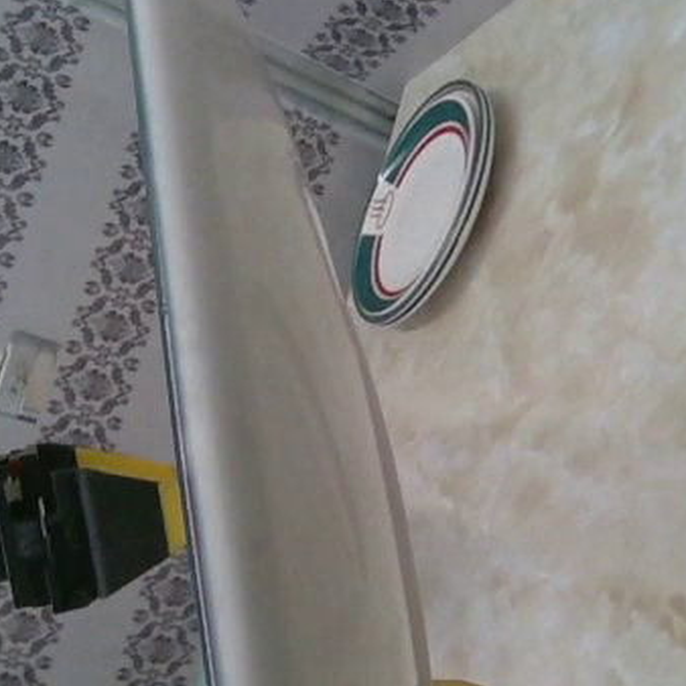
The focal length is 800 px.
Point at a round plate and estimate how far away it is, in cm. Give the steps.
Pixel: (429, 193)
Opposite edges: (380, 322), (469, 83)
Apparent size = √((469 − 380)² + (322 − 83)²) = 255 px
Physical size ≈ 19.1 cm
Distance = focal length × physical size ÷ apparent size = 800 × 19.1 ÷ 255 = 59.9 cm
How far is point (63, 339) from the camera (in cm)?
75.7
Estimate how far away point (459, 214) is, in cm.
55.4
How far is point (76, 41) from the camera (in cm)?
74.9
